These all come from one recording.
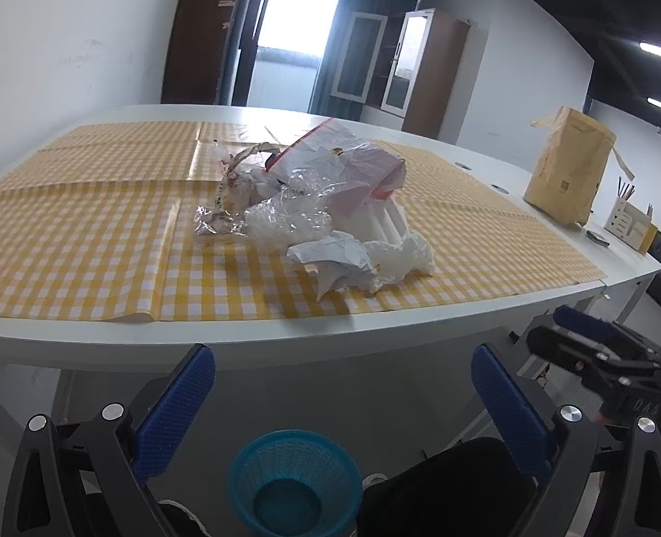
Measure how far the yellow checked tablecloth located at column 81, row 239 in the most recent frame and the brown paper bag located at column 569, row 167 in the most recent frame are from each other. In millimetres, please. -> roughly 1035 mm
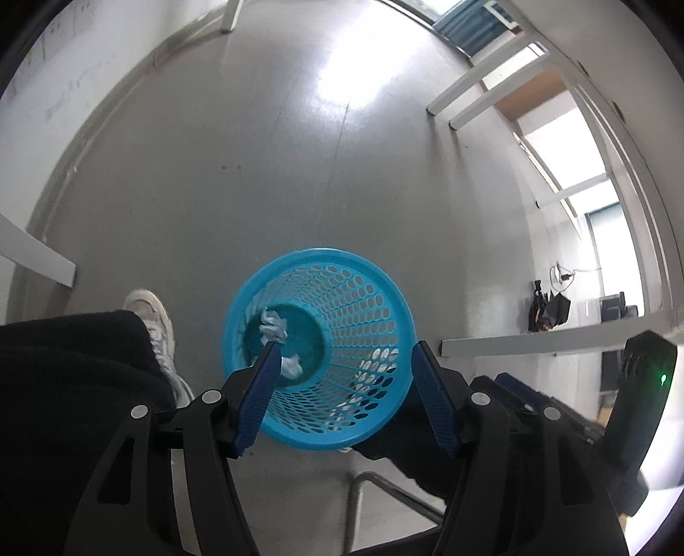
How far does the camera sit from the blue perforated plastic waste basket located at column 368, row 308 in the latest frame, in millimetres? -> roughly 443 mm
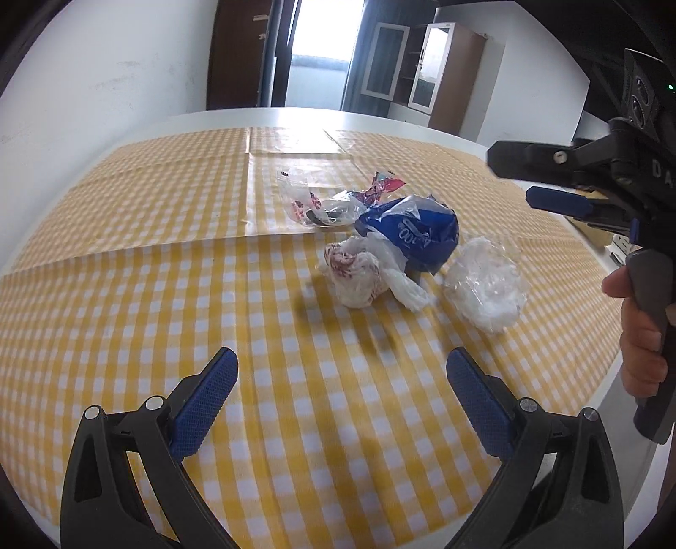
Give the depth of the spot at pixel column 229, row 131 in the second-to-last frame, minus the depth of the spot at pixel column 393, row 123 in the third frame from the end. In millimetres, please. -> -2090 mm
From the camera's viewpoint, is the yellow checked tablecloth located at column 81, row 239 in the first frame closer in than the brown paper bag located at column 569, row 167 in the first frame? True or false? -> true
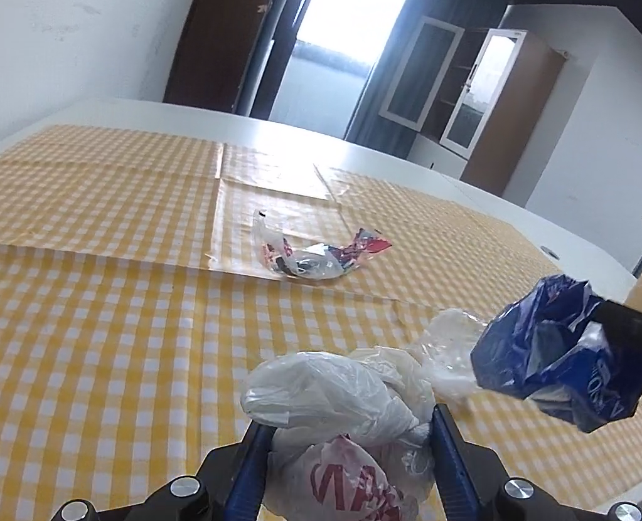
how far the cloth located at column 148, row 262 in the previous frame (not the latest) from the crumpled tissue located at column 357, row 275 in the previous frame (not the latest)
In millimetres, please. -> roughly 194 mm
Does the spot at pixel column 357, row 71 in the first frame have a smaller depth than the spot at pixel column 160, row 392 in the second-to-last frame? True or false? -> false
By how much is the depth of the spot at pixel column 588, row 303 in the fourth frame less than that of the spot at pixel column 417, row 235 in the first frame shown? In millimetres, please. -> 153 mm
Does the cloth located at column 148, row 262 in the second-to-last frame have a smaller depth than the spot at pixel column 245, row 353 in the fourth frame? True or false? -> true
